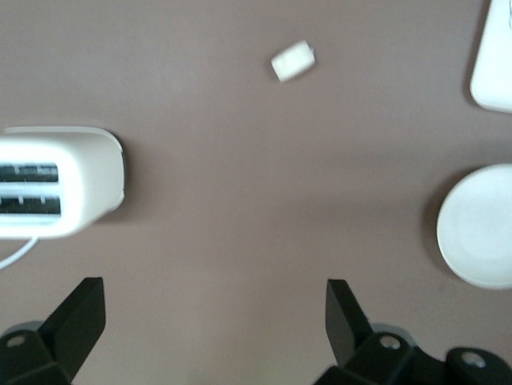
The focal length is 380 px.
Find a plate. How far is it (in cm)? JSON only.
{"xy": [492, 223], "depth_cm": 61.1}
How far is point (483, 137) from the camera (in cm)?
59.7
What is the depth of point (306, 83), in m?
0.596
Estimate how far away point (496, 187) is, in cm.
60.2
